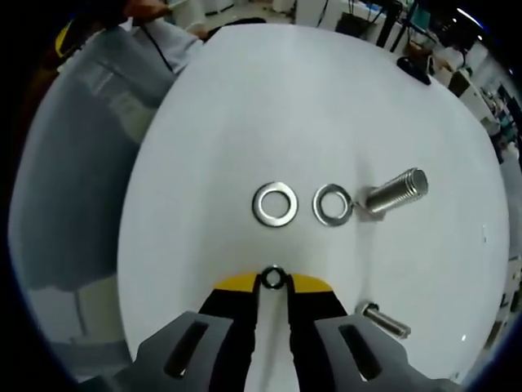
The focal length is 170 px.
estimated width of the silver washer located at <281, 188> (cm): 3
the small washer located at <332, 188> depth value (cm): 14
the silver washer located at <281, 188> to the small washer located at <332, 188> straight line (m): 0.04
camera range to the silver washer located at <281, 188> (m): 0.14
